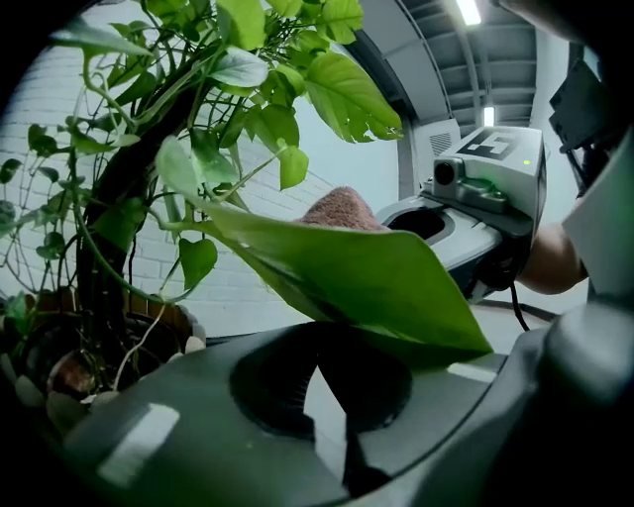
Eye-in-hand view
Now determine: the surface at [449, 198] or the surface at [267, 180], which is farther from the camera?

surface at [267, 180]

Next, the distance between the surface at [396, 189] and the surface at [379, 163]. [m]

0.498

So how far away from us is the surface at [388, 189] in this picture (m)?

1.498

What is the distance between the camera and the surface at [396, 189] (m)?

1.673

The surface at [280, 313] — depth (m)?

0.708

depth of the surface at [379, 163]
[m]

1.342

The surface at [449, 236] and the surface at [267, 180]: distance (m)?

0.690

